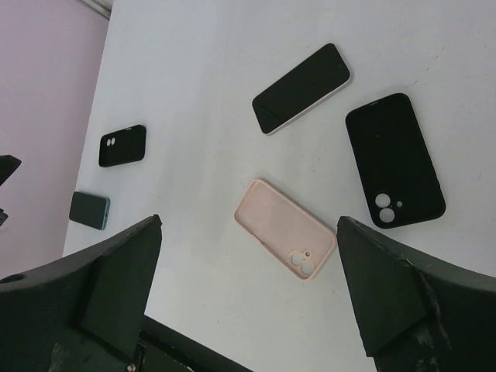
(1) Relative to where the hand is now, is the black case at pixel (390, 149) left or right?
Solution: right
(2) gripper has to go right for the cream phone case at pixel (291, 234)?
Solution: yes
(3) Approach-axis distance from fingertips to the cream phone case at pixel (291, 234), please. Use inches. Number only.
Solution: 5.0
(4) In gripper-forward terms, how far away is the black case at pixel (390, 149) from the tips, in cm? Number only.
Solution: 17.6
